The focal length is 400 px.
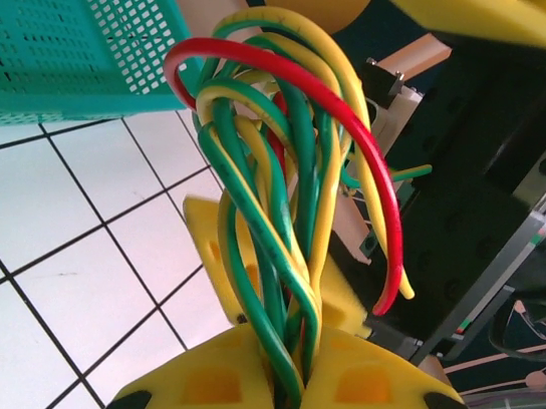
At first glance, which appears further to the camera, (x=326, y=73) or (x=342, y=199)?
(x=342, y=199)

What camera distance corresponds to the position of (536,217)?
0.360ft

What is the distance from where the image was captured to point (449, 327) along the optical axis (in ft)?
0.402

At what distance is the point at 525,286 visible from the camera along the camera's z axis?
0.462 ft

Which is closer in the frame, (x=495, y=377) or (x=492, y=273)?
(x=492, y=273)

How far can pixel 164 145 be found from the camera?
19.98 inches

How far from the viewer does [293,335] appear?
0.249 ft

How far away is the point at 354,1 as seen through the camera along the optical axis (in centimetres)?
55.9

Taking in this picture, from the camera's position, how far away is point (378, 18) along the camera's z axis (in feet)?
1.826

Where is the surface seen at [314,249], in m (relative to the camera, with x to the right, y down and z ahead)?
(0.008, 0.009, 0.076)

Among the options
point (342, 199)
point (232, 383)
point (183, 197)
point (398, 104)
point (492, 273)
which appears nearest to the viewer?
point (232, 383)

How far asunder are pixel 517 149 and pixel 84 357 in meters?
0.347

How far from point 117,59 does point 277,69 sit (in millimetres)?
467

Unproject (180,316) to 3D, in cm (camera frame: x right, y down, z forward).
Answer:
(-10.0, 12.1, 43.0)

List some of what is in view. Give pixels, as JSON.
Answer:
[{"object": "cables", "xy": [283, 160]}]

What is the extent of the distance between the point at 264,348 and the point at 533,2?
0.099 meters

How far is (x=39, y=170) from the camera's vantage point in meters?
0.362

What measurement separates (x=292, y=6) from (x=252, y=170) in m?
0.598
